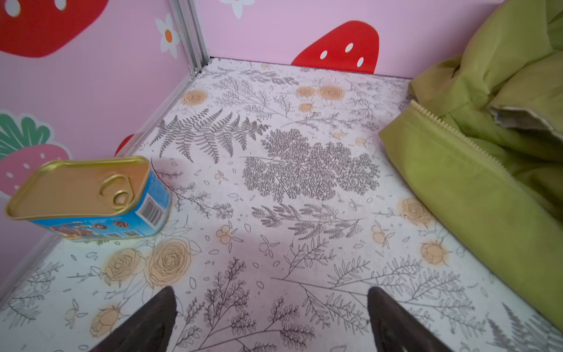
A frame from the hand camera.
Q: the depth at point x=91, y=107? (in millimeters) Leave out the unit.
A: 262
Q: the depth at point x=256, y=222? (in millimeters) Leave out the unit.
A: 192
Q: the depth at point x=475, y=337? (in millimeters) Leave out the unit.
A: 139
Q: the depth at point x=405, y=283? (in millimeters) Leave out the unit.
A: 159
Q: the depth at point x=205, y=24? (in millimeters) Leave out the unit.
A: 373
Q: the depth at point x=328, y=81? (in millimeters) Leave out the unit.
A: 323
Q: distance camera point x=490, y=200
(in millimeters) Leave out the unit.
A: 164
